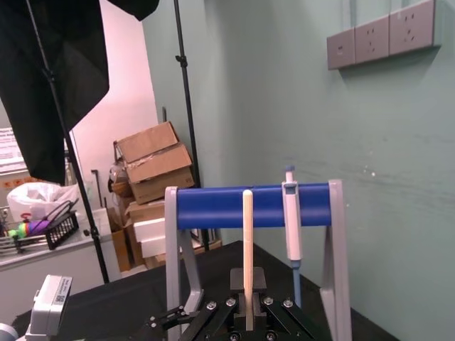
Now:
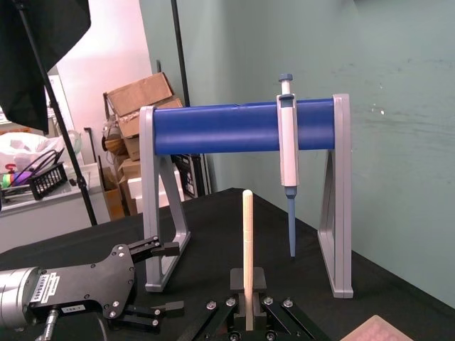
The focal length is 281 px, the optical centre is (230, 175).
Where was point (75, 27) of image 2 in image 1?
[95, 91]
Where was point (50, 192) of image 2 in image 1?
[63, 241]
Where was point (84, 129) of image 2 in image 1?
[91, 171]
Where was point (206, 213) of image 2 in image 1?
[216, 268]
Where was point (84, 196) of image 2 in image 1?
[96, 246]
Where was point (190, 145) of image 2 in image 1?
[208, 221]
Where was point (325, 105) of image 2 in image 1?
[322, 189]
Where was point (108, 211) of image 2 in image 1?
[117, 258]
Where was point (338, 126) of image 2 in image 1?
[334, 207]
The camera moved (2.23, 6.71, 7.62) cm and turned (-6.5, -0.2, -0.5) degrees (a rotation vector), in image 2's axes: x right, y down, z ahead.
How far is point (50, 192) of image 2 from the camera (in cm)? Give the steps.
In image 1: (63, 241)
Lens distortion: small
Without the rotation = (63, 241) rotated by (6.5, 0.2, 0.5) degrees = (67, 207)
Parallax in x = 67 − 50 = 17 px
Pixels from centre = 67 − 230 = -163 px
Depth = (focal length × move right − pixels from centre × move ahead) ÷ parallax = (281 × 2.23 − (-163) × 7.62) ÷ 17 = (626.63 − (-1242.06)) ÷ 17 = 1868.69 ÷ 17 = 109.9 cm
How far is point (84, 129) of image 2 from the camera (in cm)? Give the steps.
In image 1: (91, 171)
Lens distortion: small
Without the rotation = (91, 171) rotated by (6.5, 0.2, 0.5) degrees = (91, 138)
Parallax in y = 138 − 129 = 9 px, too small to triangulate
Depth by eye ≈ 234.2 cm
